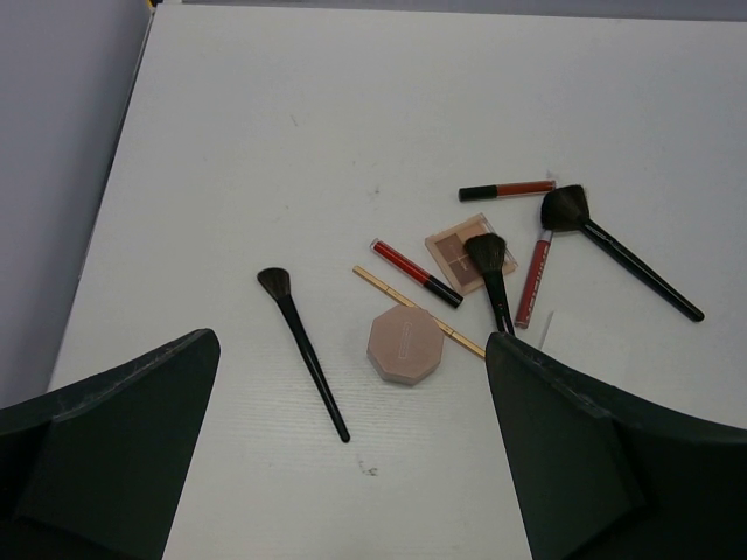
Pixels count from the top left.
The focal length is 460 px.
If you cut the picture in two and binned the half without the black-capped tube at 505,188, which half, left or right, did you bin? Left.
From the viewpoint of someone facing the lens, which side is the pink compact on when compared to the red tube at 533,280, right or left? Right.
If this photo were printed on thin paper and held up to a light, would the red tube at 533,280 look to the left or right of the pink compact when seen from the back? Left.
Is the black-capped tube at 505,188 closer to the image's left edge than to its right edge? No.
